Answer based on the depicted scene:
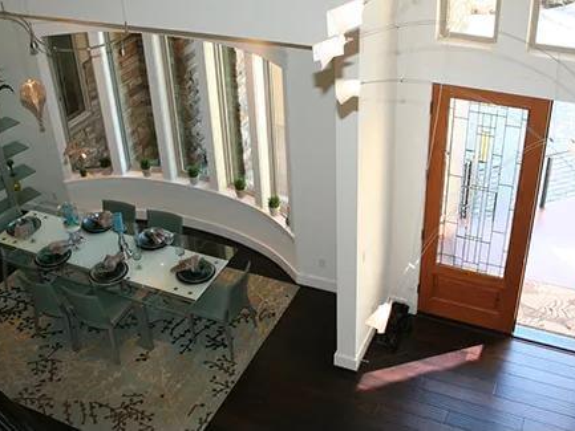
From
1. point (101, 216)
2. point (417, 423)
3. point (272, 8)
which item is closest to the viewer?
point (272, 8)

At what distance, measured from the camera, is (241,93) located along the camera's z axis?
29.0ft

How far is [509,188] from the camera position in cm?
713

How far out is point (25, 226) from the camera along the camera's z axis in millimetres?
8360

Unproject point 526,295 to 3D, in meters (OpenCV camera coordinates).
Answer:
(2.79, 0.93, 8.57)

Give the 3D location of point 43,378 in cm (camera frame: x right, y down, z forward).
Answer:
(-249, 167, 762)

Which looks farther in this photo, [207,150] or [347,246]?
[207,150]

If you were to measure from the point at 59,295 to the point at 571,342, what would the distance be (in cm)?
536

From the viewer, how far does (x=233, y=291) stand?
7.34m

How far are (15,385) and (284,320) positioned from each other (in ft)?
9.36

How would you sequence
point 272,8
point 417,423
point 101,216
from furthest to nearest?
point 101,216 > point 417,423 > point 272,8

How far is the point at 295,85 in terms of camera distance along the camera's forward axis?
751 cm

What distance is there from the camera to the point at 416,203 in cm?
748

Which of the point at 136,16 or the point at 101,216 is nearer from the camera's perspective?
the point at 136,16

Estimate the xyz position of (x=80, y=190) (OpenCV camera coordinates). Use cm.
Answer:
(-280, -34, 1009)

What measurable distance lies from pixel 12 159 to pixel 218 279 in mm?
3412

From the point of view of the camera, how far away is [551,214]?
10081mm

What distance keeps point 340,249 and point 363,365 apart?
148 cm

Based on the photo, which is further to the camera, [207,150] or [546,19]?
[207,150]

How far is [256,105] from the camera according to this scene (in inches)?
332

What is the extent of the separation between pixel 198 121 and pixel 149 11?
3.21 meters

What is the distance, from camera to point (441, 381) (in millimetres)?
7341

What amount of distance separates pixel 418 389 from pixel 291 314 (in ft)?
5.65
